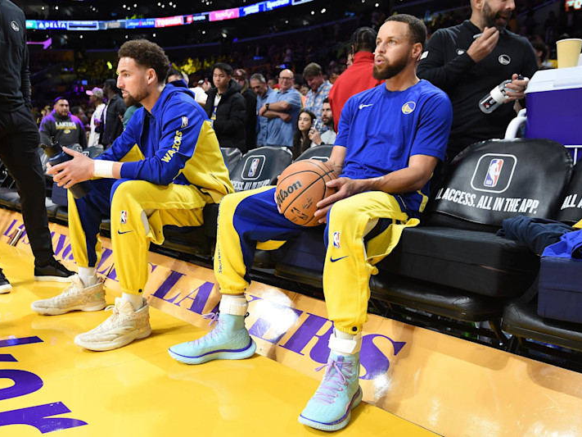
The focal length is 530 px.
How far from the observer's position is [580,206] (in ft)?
6.76

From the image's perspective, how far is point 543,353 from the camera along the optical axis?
212cm

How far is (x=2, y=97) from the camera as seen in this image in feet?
11.1

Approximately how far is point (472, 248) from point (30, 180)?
3.05 meters

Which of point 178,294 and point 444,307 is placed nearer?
point 444,307

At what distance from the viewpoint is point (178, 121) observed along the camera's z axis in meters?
2.70

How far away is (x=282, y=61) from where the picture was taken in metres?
20.9

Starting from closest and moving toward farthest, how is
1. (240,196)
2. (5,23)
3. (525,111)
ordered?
(240,196), (525,111), (5,23)

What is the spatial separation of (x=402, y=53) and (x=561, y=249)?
117 centimetres

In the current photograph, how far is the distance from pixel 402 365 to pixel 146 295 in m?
1.90

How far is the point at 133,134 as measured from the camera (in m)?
3.09

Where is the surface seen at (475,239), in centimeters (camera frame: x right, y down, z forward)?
(65, 8, 187)

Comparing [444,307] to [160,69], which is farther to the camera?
[160,69]

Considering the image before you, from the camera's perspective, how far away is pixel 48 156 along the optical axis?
2695 millimetres

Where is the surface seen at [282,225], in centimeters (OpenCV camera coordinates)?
(-4, 3, 241)

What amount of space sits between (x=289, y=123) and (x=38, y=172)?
2954 millimetres

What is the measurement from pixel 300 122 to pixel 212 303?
2.93m

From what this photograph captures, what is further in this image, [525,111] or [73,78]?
[73,78]

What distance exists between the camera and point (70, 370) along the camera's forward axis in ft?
7.28

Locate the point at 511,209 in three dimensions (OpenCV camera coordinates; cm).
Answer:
(93, -4, 225)

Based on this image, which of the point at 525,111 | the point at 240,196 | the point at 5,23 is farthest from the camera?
the point at 5,23

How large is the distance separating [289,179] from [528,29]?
11.2 meters

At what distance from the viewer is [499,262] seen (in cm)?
181
